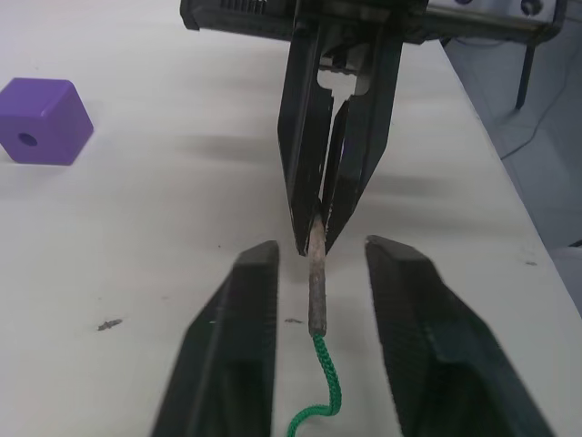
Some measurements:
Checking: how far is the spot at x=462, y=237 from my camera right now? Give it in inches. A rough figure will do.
6 in
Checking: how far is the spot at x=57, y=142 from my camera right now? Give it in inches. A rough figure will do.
6 in
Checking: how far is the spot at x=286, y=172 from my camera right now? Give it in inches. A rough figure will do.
4 in
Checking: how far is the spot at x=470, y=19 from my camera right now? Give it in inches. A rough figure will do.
4 in
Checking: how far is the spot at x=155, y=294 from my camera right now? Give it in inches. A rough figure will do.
5 in
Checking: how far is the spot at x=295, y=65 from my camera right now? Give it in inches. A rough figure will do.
4 in
